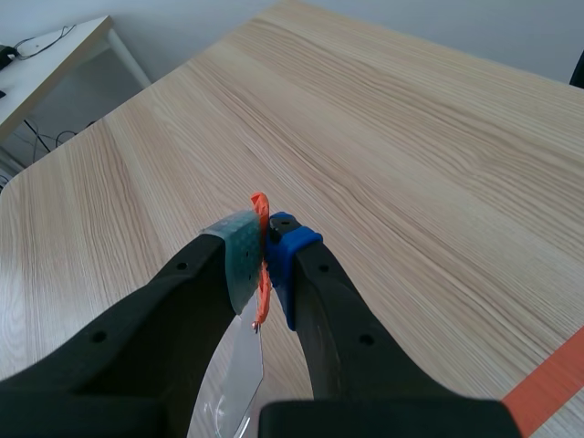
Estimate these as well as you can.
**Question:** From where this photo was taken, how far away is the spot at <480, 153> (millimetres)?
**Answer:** 320 mm

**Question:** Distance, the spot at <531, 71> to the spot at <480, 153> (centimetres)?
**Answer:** 67.8 cm

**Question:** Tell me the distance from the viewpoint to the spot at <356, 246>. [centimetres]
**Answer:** 30.4 cm

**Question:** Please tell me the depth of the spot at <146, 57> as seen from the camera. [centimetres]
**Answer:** 103.4 cm

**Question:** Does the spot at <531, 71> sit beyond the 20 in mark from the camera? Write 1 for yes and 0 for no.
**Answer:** 1

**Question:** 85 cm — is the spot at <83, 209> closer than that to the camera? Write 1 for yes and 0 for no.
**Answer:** 1

